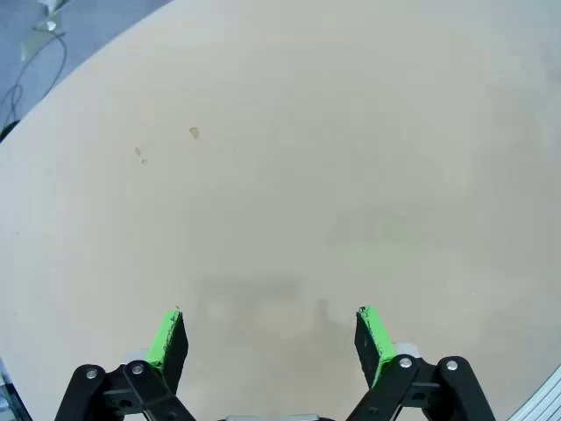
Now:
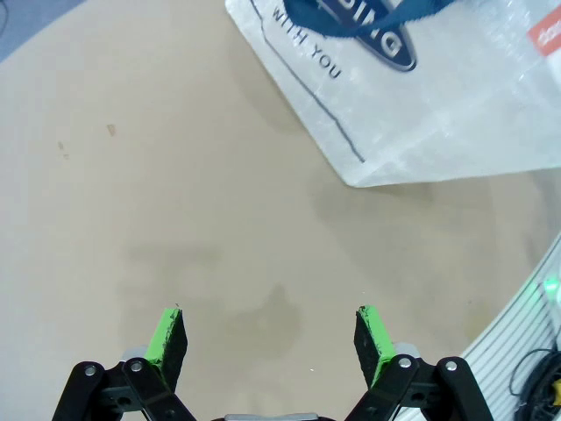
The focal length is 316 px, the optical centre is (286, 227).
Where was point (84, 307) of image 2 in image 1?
[161, 311]
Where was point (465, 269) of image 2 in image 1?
out of view
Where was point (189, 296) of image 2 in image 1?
[282, 300]
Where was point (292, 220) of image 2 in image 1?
[394, 215]
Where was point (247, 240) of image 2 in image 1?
[347, 237]
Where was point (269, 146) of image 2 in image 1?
[365, 137]
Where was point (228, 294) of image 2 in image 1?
[325, 297]
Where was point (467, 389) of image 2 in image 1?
on the gripper
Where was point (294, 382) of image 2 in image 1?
hidden
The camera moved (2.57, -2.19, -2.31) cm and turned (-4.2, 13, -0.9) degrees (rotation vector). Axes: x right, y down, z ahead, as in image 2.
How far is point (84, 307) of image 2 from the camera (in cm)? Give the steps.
Match in image 1: (161, 311)
Lens distortion: too large to triangulate
Depth ≈ 25.1 cm
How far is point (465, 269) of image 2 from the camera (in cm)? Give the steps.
Match in image 1: out of view, so can't triangulate
Depth ≈ 31.5 cm
